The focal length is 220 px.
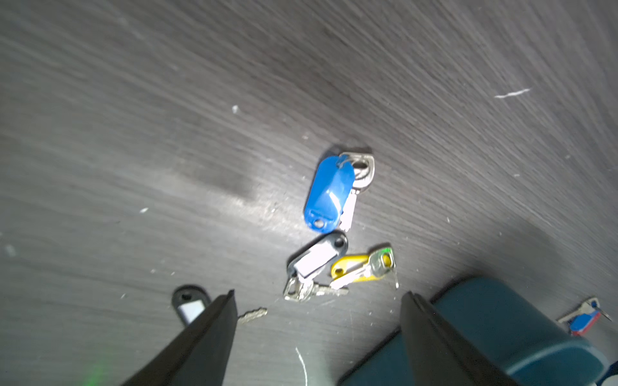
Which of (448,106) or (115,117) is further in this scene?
(448,106)

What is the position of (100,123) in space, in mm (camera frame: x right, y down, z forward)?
(-96, -26, 97)

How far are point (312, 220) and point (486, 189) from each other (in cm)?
13.3

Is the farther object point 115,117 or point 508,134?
point 508,134

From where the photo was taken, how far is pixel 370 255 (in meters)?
0.16

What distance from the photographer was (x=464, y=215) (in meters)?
0.17

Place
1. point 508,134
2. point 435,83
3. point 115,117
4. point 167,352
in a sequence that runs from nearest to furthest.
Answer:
point 167,352 < point 115,117 < point 435,83 < point 508,134

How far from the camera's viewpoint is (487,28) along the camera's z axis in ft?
0.36

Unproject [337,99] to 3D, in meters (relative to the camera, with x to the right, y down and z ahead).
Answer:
(0.012, -0.042, 0.112)

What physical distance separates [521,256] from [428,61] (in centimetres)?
20.9

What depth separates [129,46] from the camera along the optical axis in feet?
0.29

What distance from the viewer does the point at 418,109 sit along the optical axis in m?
0.12

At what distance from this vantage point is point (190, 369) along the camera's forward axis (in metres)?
0.06

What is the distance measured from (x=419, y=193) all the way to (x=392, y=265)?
0.06m

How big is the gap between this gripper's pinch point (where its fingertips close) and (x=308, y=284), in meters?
0.07

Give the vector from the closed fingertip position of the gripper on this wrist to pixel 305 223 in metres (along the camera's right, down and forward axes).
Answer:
(-0.005, -0.028, 0.046)

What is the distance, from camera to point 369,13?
9.8 cm

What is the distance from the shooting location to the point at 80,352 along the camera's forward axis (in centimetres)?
15.2

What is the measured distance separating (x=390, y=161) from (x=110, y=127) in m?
0.14

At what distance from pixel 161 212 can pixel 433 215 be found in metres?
0.18

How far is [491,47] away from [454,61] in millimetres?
21

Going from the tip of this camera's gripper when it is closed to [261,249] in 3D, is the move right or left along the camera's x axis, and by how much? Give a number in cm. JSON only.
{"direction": "left", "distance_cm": 3.5}

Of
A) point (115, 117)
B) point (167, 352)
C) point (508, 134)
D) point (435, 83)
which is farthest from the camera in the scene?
point (508, 134)

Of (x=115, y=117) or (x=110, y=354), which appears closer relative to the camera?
(x=115, y=117)

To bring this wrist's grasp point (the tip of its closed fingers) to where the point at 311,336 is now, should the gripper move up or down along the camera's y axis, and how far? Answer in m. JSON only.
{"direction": "down", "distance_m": 0.077}

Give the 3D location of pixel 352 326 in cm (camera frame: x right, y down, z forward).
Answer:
(3.7, 12.3, 20.2)

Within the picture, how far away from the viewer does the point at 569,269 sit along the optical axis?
0.24 meters
